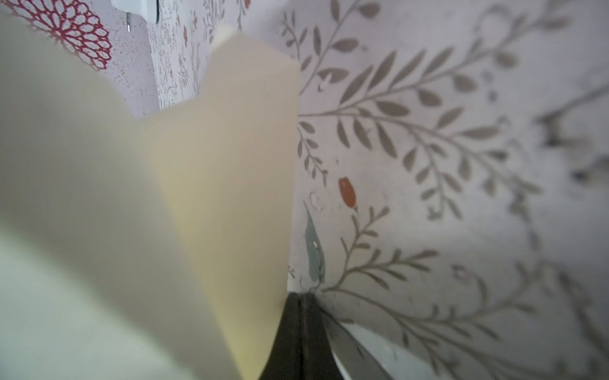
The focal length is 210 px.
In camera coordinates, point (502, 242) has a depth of 4.0 cm.
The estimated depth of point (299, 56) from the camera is 7.8 cm.
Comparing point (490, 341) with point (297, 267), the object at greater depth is point (297, 267).
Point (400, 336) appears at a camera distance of 6.1 cm.
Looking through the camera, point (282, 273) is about 11.0 cm away.
